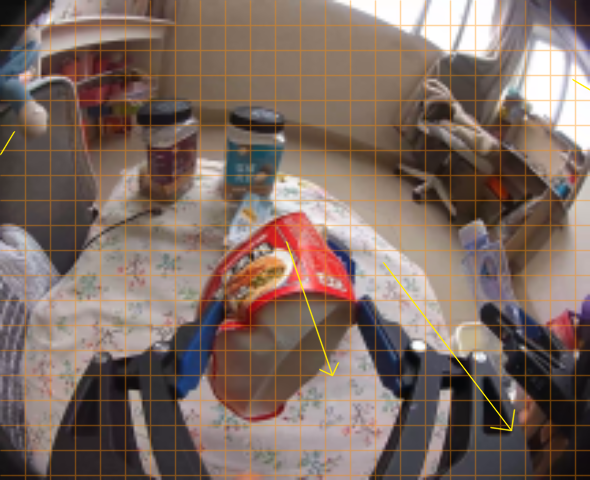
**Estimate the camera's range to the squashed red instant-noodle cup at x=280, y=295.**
about 9.1 cm

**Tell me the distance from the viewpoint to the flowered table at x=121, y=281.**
about 24.2 cm

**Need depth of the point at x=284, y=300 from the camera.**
about 9.3 cm

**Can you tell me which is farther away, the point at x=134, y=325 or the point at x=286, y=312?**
the point at x=134, y=325

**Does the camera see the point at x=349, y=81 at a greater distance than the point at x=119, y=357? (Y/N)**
Y

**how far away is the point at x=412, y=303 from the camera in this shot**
about 34.1 cm

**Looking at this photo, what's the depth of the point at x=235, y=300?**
about 10.2 cm

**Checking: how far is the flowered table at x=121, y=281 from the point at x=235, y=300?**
about 24.6 cm

